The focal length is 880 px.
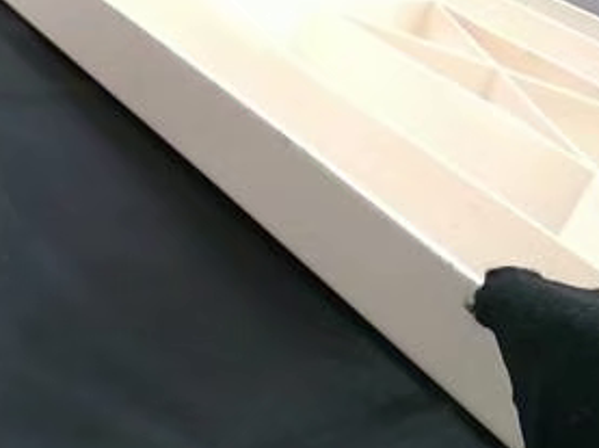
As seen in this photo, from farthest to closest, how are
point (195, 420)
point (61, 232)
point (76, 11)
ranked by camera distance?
1. point (76, 11)
2. point (61, 232)
3. point (195, 420)

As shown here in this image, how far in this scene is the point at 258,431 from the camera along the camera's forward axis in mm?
215

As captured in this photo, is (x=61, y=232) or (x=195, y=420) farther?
(x=61, y=232)

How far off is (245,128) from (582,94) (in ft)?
0.693

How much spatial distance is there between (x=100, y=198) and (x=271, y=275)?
0.202ft

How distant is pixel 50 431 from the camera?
193 mm

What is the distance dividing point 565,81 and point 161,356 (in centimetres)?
29.7

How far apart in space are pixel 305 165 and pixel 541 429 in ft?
0.646

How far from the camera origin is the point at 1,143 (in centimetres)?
29.0

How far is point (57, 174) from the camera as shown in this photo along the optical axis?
285mm

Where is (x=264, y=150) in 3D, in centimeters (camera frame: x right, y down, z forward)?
(-1.2, -2.4, 29.9)

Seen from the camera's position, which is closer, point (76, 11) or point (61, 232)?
point (61, 232)

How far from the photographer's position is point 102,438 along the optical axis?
197 millimetres

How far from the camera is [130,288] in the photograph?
0.246 m

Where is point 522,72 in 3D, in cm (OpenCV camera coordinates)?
(10.8, -7.5, 45.9)

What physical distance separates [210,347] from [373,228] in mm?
66

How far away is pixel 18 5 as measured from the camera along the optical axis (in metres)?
0.390

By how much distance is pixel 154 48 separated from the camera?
13.18 inches

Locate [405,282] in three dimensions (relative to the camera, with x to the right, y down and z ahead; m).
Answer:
(0.030, 0.017, 0.264)

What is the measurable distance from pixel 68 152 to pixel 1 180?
1.34 inches

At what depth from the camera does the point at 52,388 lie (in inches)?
8.02

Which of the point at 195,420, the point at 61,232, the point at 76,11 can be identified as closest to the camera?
the point at 195,420
